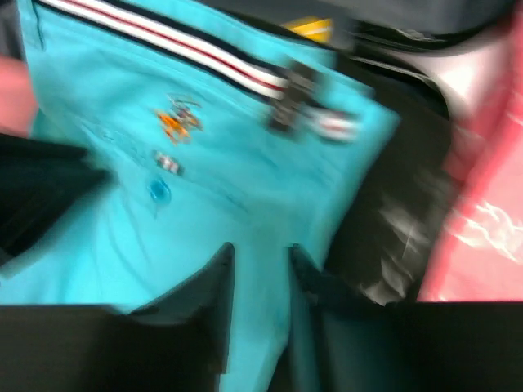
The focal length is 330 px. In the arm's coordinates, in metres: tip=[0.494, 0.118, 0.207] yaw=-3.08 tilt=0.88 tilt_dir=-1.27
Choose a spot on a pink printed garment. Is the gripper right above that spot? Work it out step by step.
Pink printed garment: at (476, 263)
Where the gripper would land: (279, 241)
Gap right in the picture ≈ 0.145 m
Gap up in the picture ≈ -0.033 m
Picture right, in the arm's axes = (cos(yaw), sin(yaw)) = (cos(-3.08), sin(-3.08)) = (-0.998, -0.062)
Picture up, in the arm's axes = (-sin(yaw), cos(yaw)) = (0.062, -0.998)
Move = gap right × picture right + gap up × picture up = 0.145 × (-0.998, -0.062) + (-0.033) × (0.062, -0.998) = (-0.147, 0.024) m
New position = tip + move = (0.494, 0.118) + (-0.147, 0.024) = (0.347, 0.142) m
Distance to move = √((-0.147)² + 0.024²) = 0.149 m
Lined up (within 0.02 m)? 0.149 ≥ 0.02, so no
